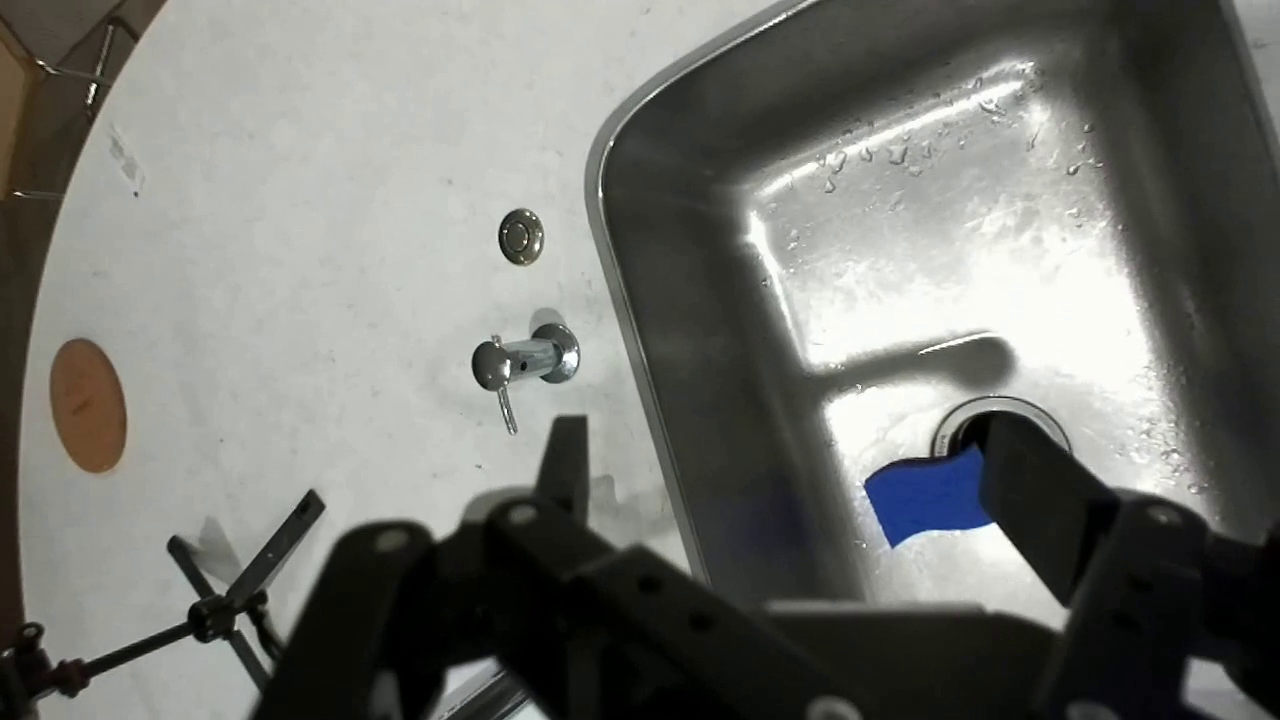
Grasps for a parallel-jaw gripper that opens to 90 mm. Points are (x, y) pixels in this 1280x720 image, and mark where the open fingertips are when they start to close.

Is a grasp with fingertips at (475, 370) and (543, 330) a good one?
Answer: Yes

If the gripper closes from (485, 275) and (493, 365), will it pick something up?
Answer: No

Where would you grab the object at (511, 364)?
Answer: [[506, 326], [519, 398]]

